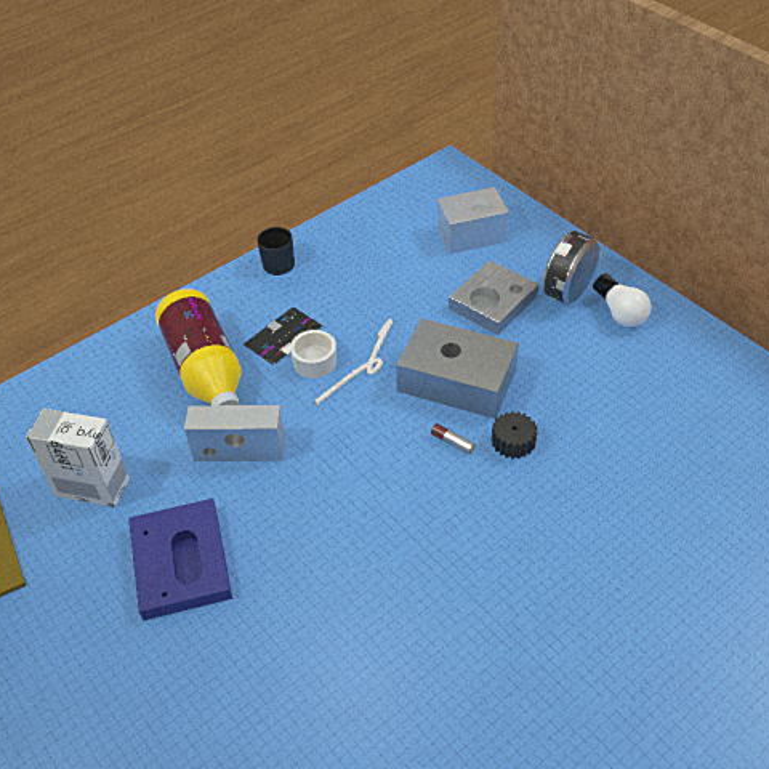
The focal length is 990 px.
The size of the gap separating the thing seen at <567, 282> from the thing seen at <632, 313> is 11mm.
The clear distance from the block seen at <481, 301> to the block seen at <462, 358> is 47mm.
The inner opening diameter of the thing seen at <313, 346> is 44mm.
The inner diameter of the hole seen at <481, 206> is 28mm.
